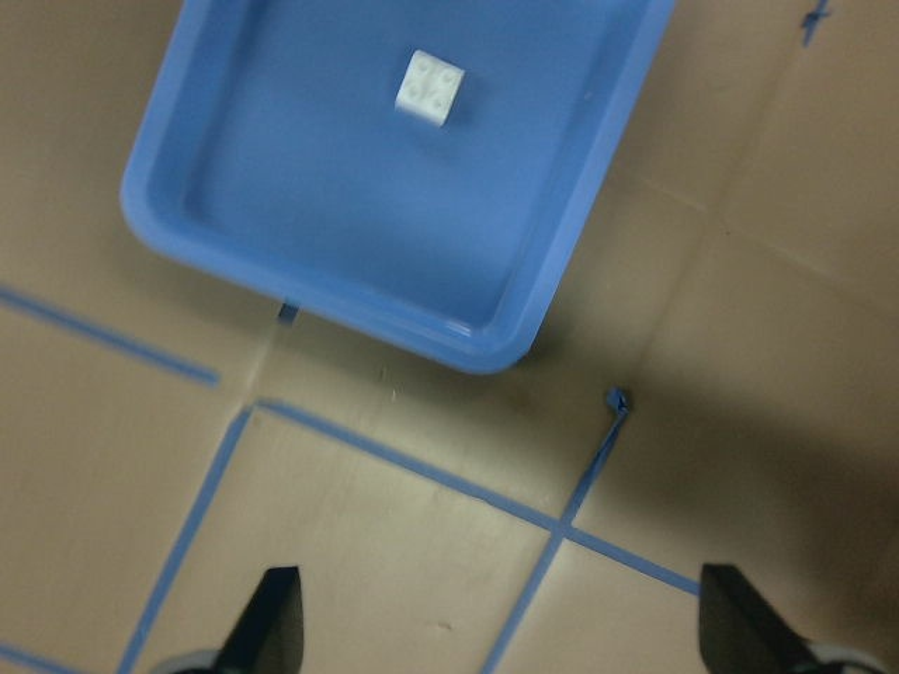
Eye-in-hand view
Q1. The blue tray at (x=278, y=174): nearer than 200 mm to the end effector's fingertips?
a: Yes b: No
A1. b

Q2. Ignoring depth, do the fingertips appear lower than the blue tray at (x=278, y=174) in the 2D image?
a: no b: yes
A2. b

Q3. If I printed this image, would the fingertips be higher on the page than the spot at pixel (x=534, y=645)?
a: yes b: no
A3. a

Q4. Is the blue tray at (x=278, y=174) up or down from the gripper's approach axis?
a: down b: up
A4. b

